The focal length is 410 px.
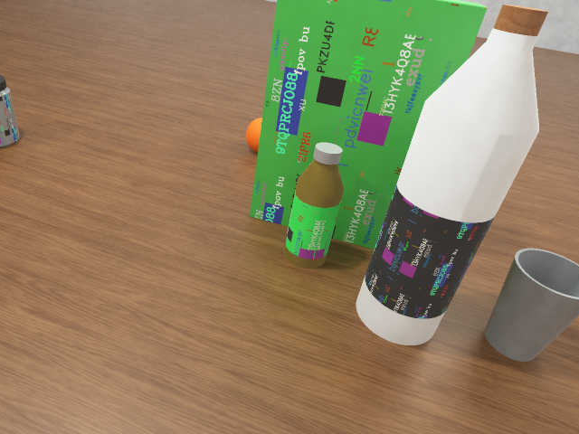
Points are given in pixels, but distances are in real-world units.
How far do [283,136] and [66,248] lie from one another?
0.971ft

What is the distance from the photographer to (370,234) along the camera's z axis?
0.56 metres

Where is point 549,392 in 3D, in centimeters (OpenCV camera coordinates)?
(25.0, 17.0, 41.6)

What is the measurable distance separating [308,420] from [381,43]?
374 millimetres

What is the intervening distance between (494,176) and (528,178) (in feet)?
2.08

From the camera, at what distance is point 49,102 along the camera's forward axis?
2.727 feet

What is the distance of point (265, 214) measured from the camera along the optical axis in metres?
0.58

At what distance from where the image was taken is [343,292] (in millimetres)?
487

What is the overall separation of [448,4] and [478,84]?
0.15m

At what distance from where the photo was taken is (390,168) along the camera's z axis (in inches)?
19.93

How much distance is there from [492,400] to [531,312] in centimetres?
9.1

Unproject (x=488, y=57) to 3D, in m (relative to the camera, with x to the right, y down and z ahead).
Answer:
(0.145, -0.117, 0.312)

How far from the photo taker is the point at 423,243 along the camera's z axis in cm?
37.0

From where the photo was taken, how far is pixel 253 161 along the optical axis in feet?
2.44

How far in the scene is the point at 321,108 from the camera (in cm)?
48.7

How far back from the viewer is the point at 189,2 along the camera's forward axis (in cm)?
245.9

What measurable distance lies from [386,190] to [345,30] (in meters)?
0.19

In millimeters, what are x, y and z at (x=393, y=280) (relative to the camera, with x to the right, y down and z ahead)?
(99, 61, 403)
